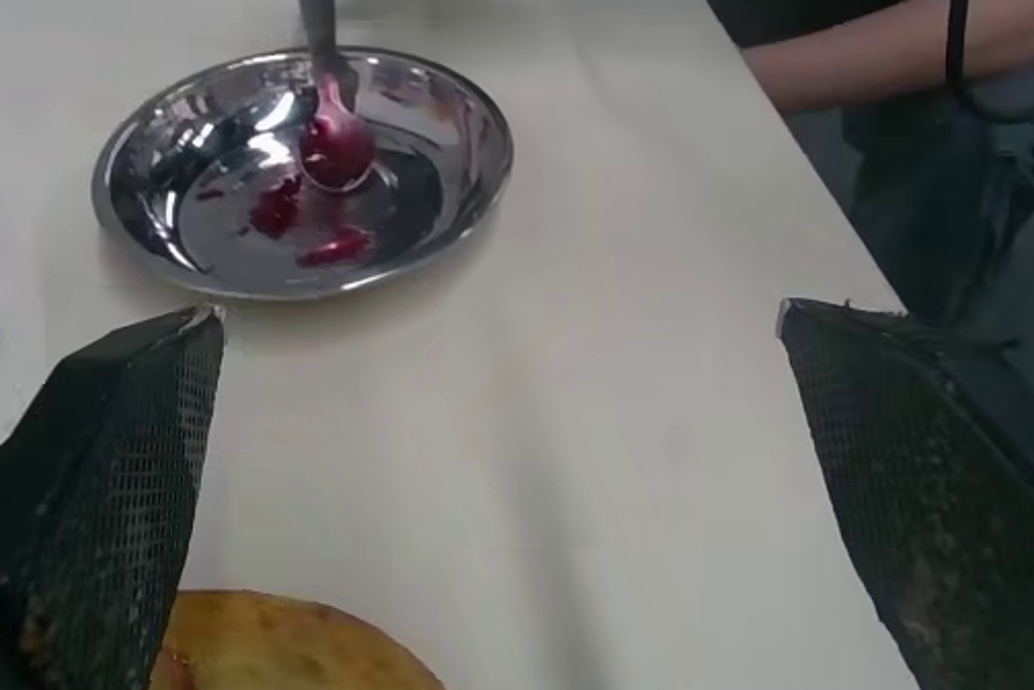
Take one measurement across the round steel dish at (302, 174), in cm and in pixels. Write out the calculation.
Real span ≈ 14.0 cm
Opposite edges: (92, 189), (512, 161)
Span in the image = √((512 - 92)² + (189 - 161)²) = 421 px
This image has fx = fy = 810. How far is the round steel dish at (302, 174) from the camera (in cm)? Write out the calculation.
Depth = focal length · real span / span in the image = 810 · 14.0 / 421 = 26.9 cm
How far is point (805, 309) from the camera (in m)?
0.097
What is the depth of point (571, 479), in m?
0.208
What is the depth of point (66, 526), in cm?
6.0
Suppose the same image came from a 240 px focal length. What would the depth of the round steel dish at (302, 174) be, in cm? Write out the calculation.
Depth = focal length · real span / span in the image = 240 · 14.0 / 421 = 8.0 cm
